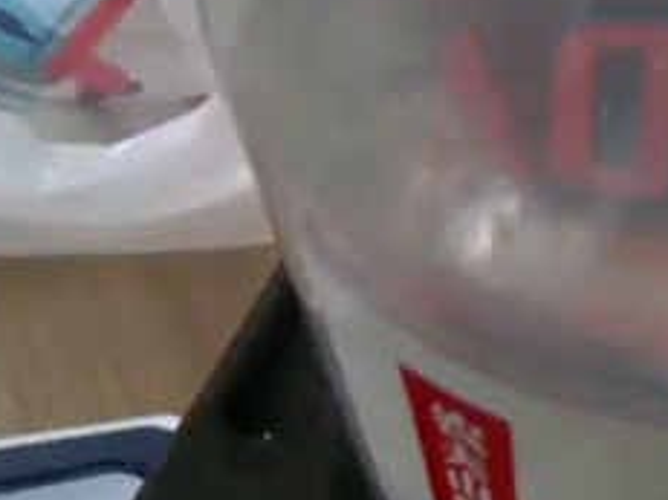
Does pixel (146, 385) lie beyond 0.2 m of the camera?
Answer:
yes
